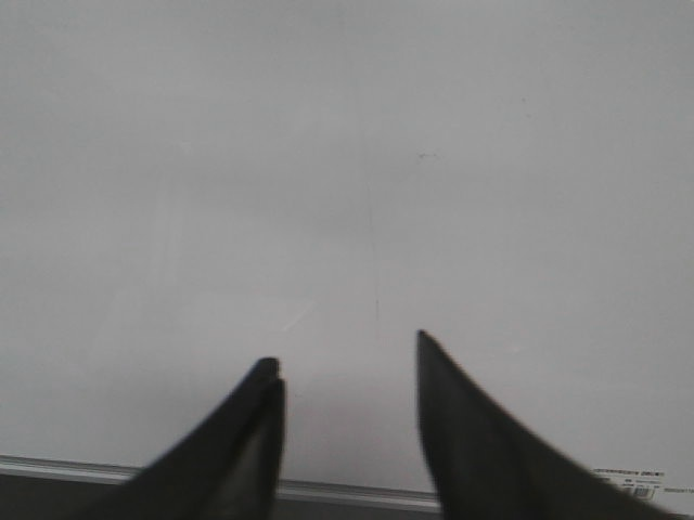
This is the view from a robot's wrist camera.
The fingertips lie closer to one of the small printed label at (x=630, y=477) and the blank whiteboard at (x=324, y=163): the blank whiteboard.
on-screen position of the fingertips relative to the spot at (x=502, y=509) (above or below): Above.
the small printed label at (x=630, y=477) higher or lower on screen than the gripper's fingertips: Lower.
